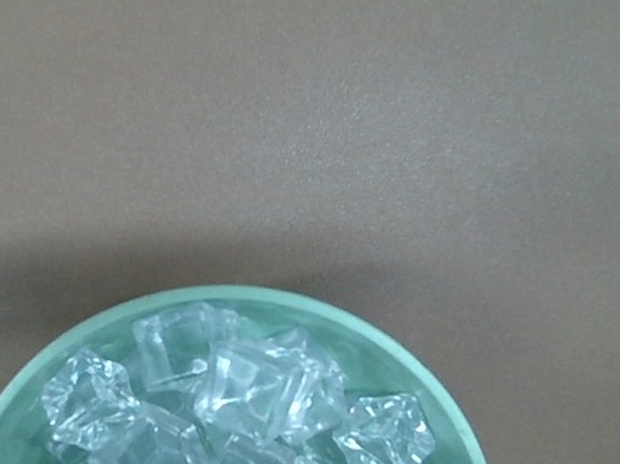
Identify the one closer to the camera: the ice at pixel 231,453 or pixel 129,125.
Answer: The ice at pixel 231,453
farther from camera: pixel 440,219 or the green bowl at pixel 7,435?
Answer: Pixel 440,219
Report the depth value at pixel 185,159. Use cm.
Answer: ~19.5 cm
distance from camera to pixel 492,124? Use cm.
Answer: ~20.5 cm
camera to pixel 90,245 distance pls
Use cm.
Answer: ~19.2 cm
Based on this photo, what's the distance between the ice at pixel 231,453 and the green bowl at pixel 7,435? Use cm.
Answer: ~5.8 cm
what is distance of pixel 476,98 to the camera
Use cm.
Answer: ~20.4 cm
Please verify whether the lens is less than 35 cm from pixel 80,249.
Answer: Yes
